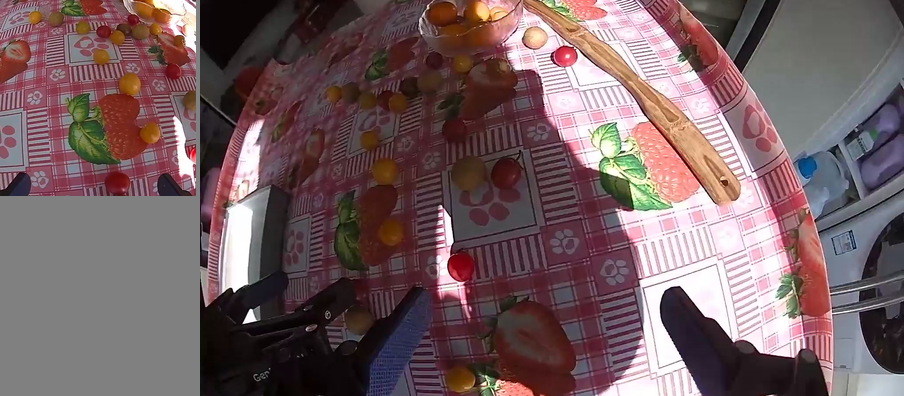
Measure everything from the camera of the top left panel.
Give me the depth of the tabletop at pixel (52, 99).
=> Close to 0.170 meters.
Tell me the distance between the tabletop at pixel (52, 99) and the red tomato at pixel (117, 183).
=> It's about 0.113 meters.
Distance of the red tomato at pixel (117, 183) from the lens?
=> Close to 0.119 meters.
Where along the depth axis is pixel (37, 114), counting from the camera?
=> Maybe 0.161 meters.
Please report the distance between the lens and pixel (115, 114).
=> 0.166 meters from the camera.
